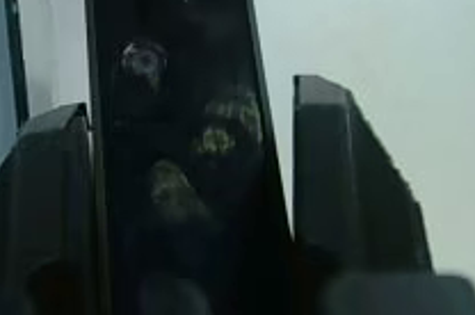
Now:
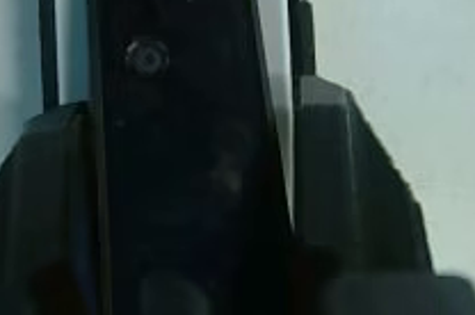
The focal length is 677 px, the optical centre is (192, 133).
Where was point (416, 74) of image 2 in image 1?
[293, 82]
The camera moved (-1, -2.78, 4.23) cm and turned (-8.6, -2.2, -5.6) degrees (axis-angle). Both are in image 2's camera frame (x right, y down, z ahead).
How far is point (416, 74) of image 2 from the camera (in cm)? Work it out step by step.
Match in image 1: (293, 82)
Lens distortion: small
With the camera's turn undone = (293, 82) rotated by (8.6, 2.2, 5.6) degrees = (332, -11)
Disparity in y = -11 - 74 = -85 px
Pixels from centre = -11 - 133 = -144 px
Depth = (focal length * move down - pixels from centre * move ahead) / disparity = (677 * (-2.78) - (-144) * 4.23) / (-85) = (-1882.06 - (-609.12)) / (-85) = -1272.94 / (-85) = 15.0 cm
